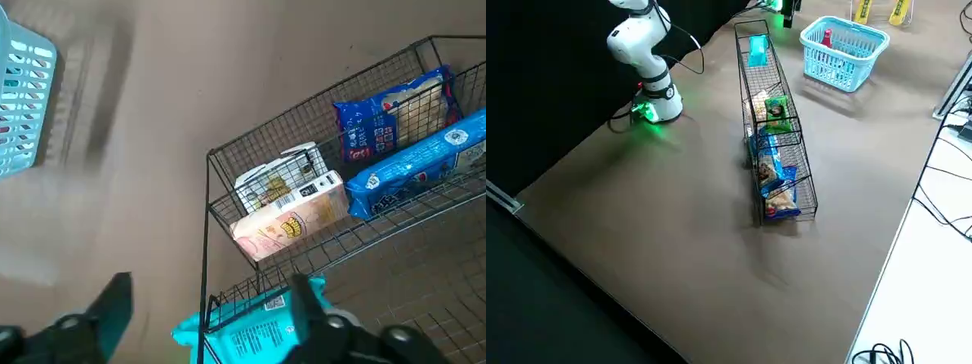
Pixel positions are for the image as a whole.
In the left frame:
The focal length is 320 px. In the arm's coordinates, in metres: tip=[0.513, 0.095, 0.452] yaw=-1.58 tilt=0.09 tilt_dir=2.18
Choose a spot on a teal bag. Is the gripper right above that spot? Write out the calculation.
Teal bag: at (246, 331)
Going straight down, the gripper lands at: (244, 159)
Offset right in the image ≈ 0.015 m
Offset up in the image ≈ -0.073 m
Image right, in the arm's axes = (cos(yaw), sin(yaw)) = (cos(-1.58), sin(-1.58)) = (-0.009, -1.000)
Image up, in the arm's axes = (-sin(yaw), cos(yaw)) = (1.000, -0.009)
Move = offset right · image right + offset up · image up = 0.015 · (-0.009, -1.000) + (-0.073) · (1.000, -0.009) = (-0.073, -0.014) m
Goal = tip + move = (0.513, 0.095) + (-0.073, -0.014) = (0.440, 0.081) m
Length of the move = √((-0.073)² + (-0.014)²) = 0.074 m
Lined up (within 0.02 m)? 0.074 ≥ 0.02, so no
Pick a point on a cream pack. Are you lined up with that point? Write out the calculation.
Cream pack: at (291, 218)
Going straight down, the gripper lands at: (244, 159)
Offset right in the image ≈ 0.067 m
Offset up in the image ≈ -0.049 m
Image right, in the arm's axes = (cos(yaw), sin(yaw)) = (cos(-1.58), sin(-1.58)) = (-0.009, -1.000)
Image up, in the arm's axes = (-sin(yaw), cos(yaw)) = (1.000, -0.009)
Move = offset right · image right + offset up · image up = 0.067 · (-0.009, -1.000) + (-0.049) · (1.000, -0.009) = (-0.050, -0.067) m
Goal = tip + move = (0.513, 0.095) + (-0.050, -0.067) = (0.463, 0.028) m
Length of the move = √((-0.050)² + (-0.067)²) = 0.084 m
Lined up (within 0.02 m)? 0.084 ≥ 0.02, so no
